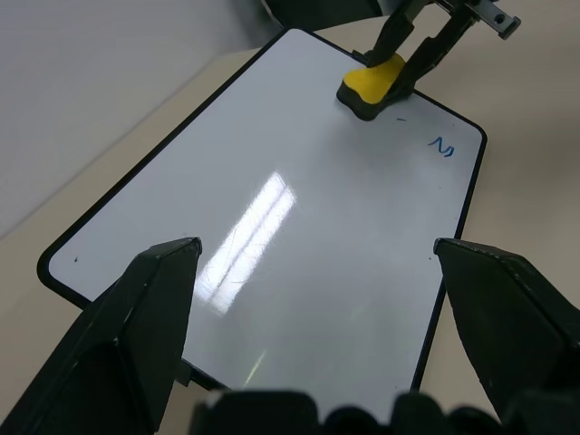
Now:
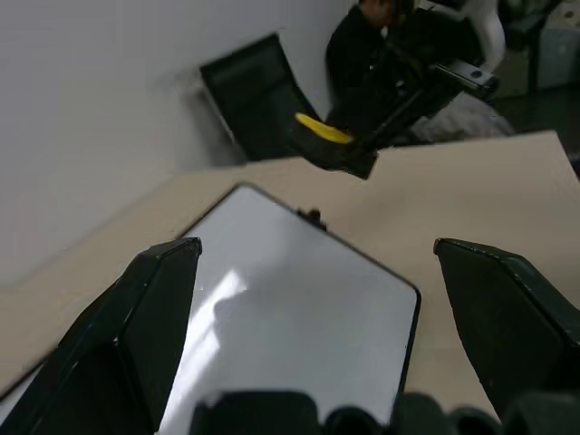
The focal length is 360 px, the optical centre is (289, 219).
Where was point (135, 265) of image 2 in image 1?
on the gripper
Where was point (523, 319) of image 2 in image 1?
on the gripper
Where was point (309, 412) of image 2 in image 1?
on the gripper
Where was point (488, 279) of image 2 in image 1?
on the gripper
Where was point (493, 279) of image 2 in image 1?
on the gripper
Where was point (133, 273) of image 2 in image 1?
on the gripper
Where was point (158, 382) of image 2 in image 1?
on the gripper
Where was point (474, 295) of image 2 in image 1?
on the gripper
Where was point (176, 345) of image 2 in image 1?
on the gripper
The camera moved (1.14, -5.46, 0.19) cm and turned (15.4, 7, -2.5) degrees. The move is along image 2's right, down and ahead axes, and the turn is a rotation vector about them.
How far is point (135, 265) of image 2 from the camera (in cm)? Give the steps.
Match in image 1: it moves with the camera, so can't triangulate
Estimated depth ~ 7.4 cm
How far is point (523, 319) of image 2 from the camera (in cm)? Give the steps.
Match in image 1: it moves with the camera, so can't triangulate
Estimated depth ~ 6.7 cm
